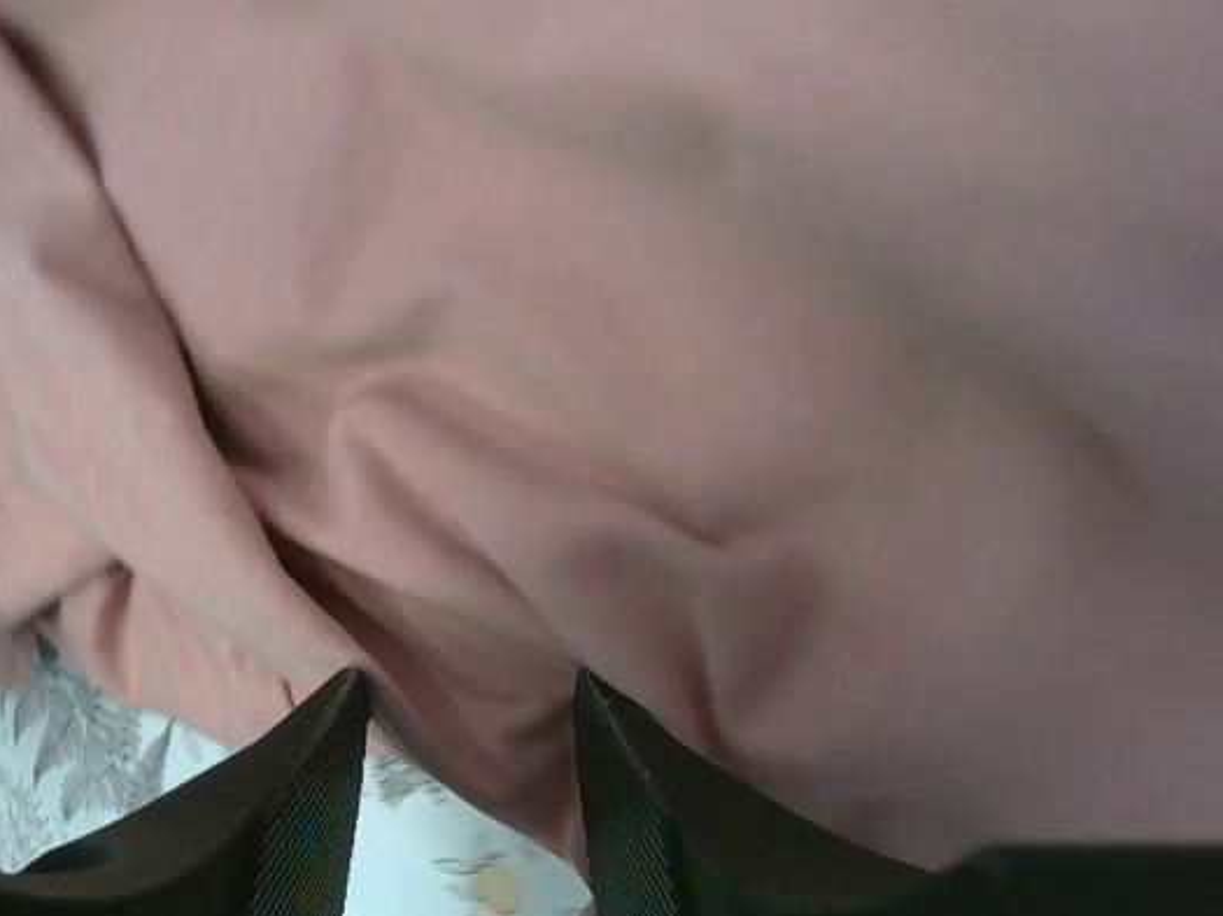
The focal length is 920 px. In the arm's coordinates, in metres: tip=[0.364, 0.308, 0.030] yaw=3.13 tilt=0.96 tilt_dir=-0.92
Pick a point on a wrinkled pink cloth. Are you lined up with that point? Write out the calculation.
Wrinkled pink cloth: at (744, 360)
Going straight down, the gripper lands at: (509, 674)
Offset right in the picture ~ 0.039 m
Offset up in the picture ~ 0.051 m
Picture right, in the arm's axes = (cos(yaw), sin(yaw)) = (cos(3.13), sin(3.13)) = (-1.000, 0.012)
Picture up, in the arm's axes = (-sin(yaw), cos(yaw)) = (-0.012, -1.000)
Move = offset right * picture right + offset up * picture up = 0.039 * (-1.000, 0.012) + 0.051 * (-0.012, -1.000) = (-0.040, -0.051) m
Goal = tip + move = (0.364, 0.308) + (-0.040, -0.051) = (0.324, 0.257) m
Distance to move = sqrt((-0.040)**2 + (-0.051)**2) = 0.065 m
Lined up (within 0.02 m)? 0.065 >= 0.02, so no
